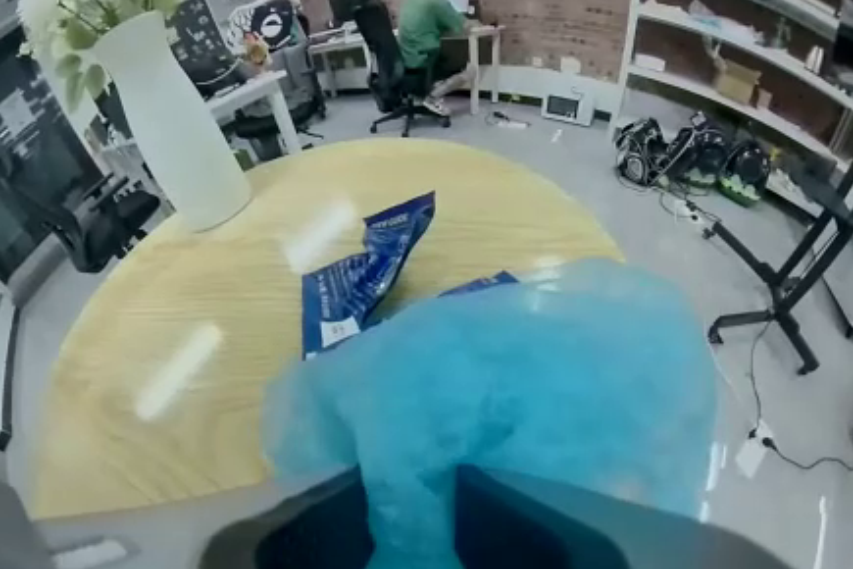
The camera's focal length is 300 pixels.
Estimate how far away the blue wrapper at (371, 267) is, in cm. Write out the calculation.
Actual size ≈ 10.8 cm
Endpoints: (303, 329), (434, 210)
Size in pixels = √((434 − 303)² + (329 − 210)²) = 177 px
Distance = focal length × actual size / size in pixels = 300 × 10.8 / 177 = 18.3 cm
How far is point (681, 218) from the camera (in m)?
1.306
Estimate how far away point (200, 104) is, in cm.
22.8
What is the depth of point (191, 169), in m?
0.250
